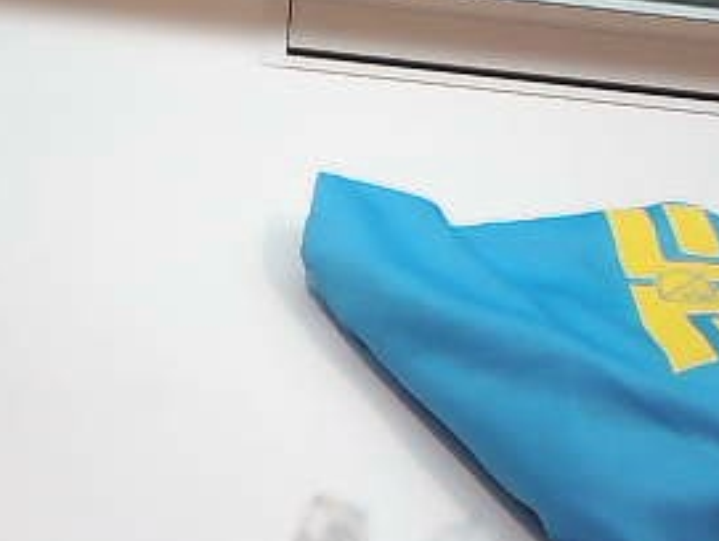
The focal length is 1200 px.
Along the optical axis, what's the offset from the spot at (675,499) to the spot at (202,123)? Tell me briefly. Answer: I'd say 23.0 centimeters.
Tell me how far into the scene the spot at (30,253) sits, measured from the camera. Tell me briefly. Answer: That's 44.1 centimeters.
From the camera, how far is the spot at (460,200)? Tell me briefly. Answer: The camera is 51.4 centimeters from the spot at (460,200).
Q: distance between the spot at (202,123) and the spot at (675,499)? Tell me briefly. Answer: That's roughly 30.4 centimeters.
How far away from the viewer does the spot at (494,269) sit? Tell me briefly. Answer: Close to 41.7 centimeters.
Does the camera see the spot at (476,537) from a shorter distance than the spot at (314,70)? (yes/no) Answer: Yes.
